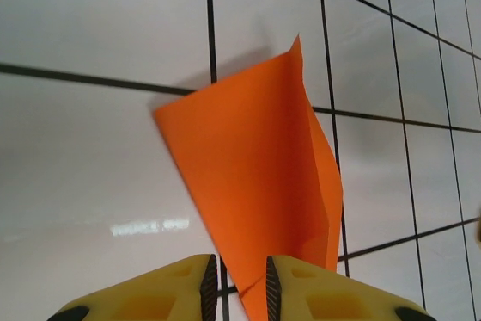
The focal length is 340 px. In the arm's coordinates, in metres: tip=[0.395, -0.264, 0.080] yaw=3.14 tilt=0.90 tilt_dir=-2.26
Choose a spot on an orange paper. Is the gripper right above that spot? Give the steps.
Orange paper: pixel (247, 144)
Going straight down, the gripper lands at: (142, 250)
Gap right in the image ≈ 0.057 m
Gap up in the image ≈ 0.054 m
Image right, in the arm's axes = (cos(yaw), sin(yaw)) = (cos(3.14), sin(3.14)) = (-1.000, 0.002)
Image up, in the arm's axes = (-sin(yaw), cos(yaw)) = (-0.002, -1.000)
Move = gap right × image right + gap up × image up = 0.057 × (-1.000, 0.002) + 0.054 × (-0.002, -1.000) = (-0.057, -0.054) m
Target = tip + move = (0.395, -0.264) + (-0.057, -0.054) = (0.338, -0.318) m
Length of the move = √((-0.057)² + (-0.054)²) = 0.079 m
Lined up (within 0.02 m)? 0.079 ≥ 0.02, so no
